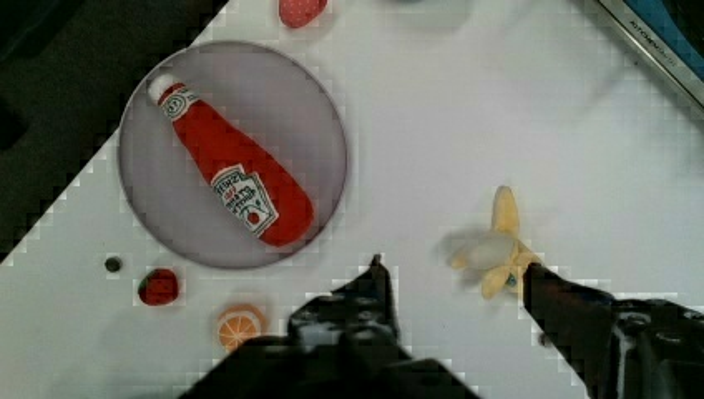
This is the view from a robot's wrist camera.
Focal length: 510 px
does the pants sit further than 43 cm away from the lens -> no pants in this image
What's the z-distance of the spot at pixel x=643, y=67 from the camera? -> around 58.4 cm
How much distance lies between the spot at pixel x=450, y=93 and the Banana at x=493, y=253, point to point? -> around 18.6 cm
